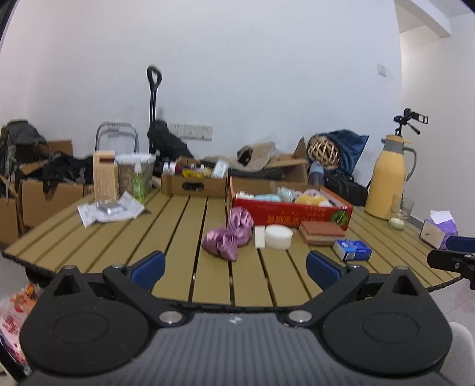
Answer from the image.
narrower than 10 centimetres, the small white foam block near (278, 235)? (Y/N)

Y

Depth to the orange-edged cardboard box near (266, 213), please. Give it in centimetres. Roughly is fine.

Somewhere near 53 centimetres.

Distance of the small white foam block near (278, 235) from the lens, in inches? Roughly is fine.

About 17 inches.

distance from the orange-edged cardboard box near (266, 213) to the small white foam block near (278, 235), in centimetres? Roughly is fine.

That's roughly 10 centimetres.

